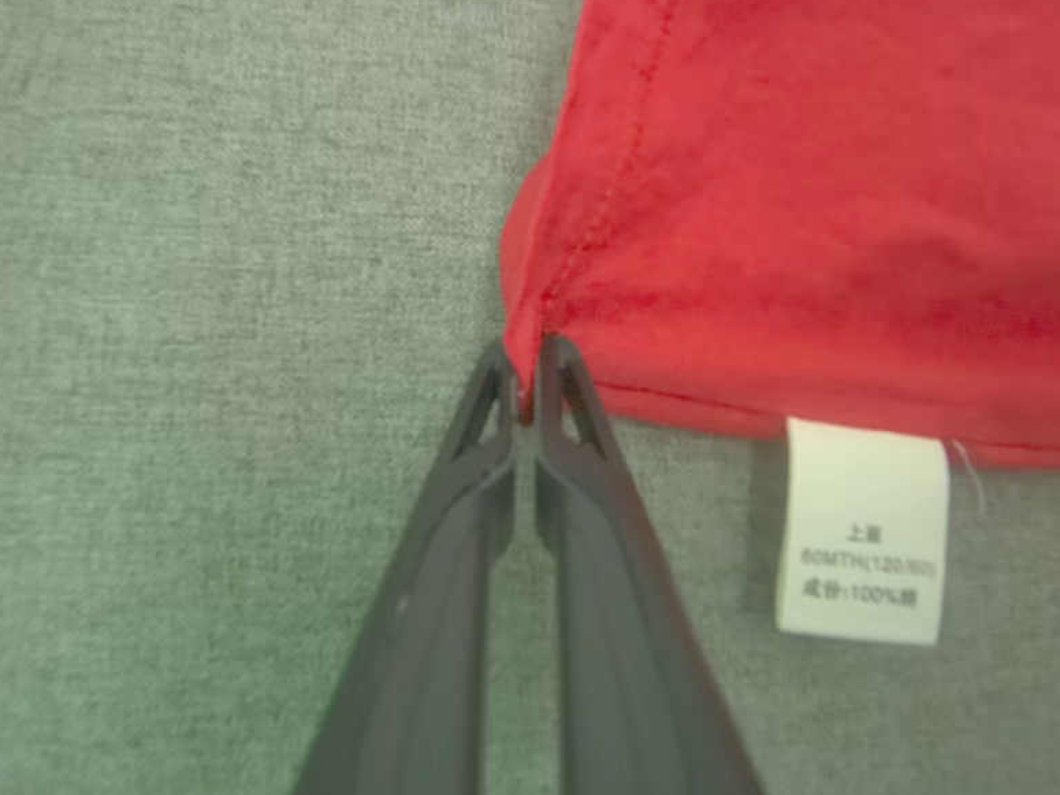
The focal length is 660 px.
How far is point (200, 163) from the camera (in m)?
0.114
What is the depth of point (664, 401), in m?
0.115
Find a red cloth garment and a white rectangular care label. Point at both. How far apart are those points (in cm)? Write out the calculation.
Red cloth garment: at (958, 196), depth ≈ 12.9 cm
White rectangular care label: at (866, 524), depth ≈ 11.0 cm
Difference in the image plane ≈ 6.6 cm
Depth difference = 12.9 - 11.0 = 1.9 cm
Distance = √(difference in the image plane² + depth difference²) = √(6.6² + 1.9²) = 6.9 cm
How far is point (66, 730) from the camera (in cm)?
8.9
